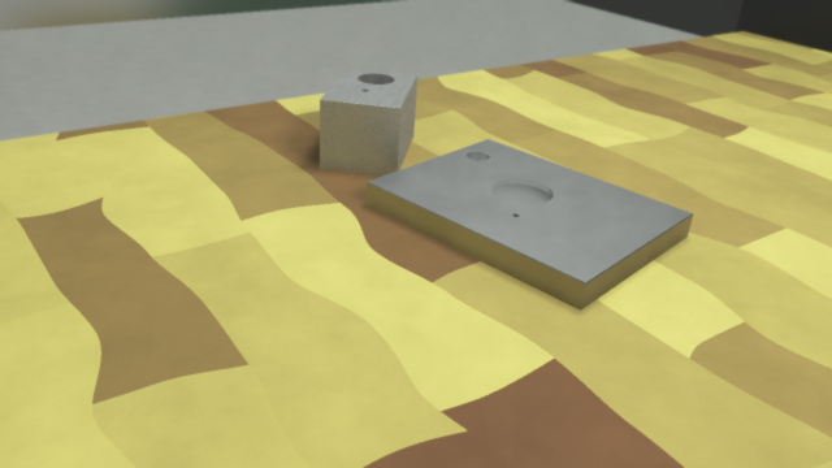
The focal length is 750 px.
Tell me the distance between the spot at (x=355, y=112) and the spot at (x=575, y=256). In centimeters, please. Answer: around 19.1 centimeters
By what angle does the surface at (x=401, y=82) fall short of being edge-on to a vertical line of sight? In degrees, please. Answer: around 89°
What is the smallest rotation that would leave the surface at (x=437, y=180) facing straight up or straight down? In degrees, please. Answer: around 0°
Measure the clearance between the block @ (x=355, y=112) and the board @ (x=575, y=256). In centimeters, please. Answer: around 1.9 centimeters
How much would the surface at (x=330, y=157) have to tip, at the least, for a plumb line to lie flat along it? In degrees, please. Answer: around 0°
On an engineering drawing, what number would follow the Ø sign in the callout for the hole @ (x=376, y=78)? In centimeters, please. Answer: around 2.8 centimeters
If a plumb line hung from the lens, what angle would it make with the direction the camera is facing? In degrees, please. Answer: around 62°
